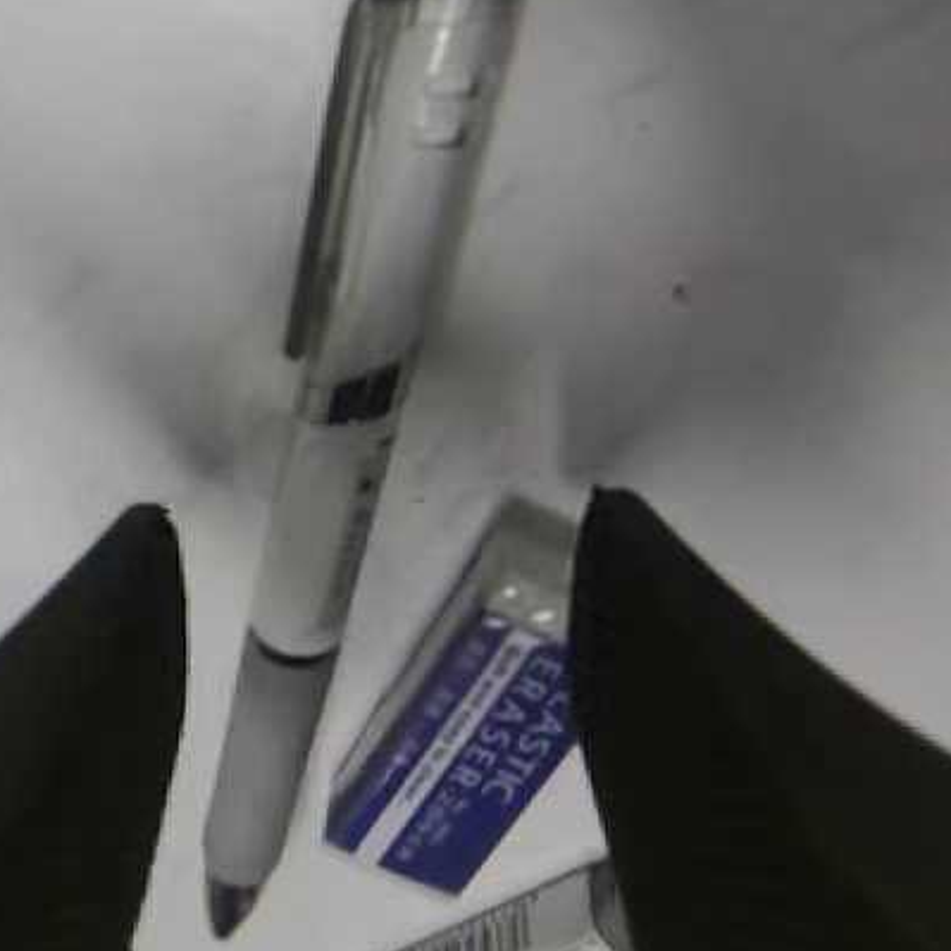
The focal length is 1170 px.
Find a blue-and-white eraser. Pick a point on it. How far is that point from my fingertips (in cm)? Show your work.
Where the fingertips would meet: at (380, 591), depth: about 12.1 cm
Blue-and-white eraser: at (468, 732), depth: about 14.1 cm
Ahead = object depth - fingertip depth = 14.1 - 12.1 = 2.0 cm
Right of the fingertips: about 1.0 cm
Down from the fingertips: about 2.1 cm
Straight-line distance = sqrt(ahead^2 + right^2 + down^2) = sqrt(2.0^2 + 1.0^2 + 2.1^2) = 3.1 cm
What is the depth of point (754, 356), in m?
0.13
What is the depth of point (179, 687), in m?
0.12
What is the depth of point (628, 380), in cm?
13.2
